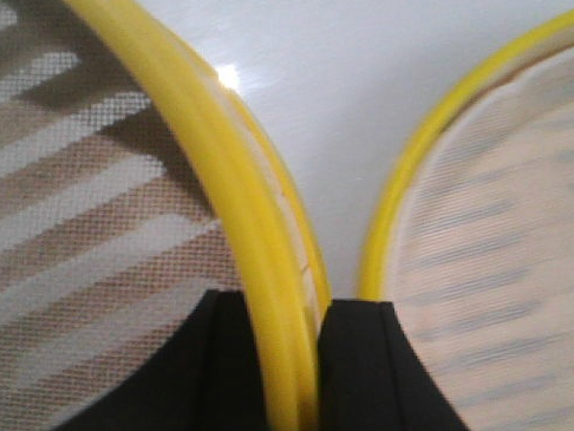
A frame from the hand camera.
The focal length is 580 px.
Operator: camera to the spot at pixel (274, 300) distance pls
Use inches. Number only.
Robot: 3.7
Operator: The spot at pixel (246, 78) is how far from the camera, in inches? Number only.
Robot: 10.8
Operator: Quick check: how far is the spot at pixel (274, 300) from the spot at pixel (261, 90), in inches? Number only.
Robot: 7.7
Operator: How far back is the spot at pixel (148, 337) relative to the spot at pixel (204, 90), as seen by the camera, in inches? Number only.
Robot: 2.0
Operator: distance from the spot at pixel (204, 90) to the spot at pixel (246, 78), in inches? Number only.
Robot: 6.9
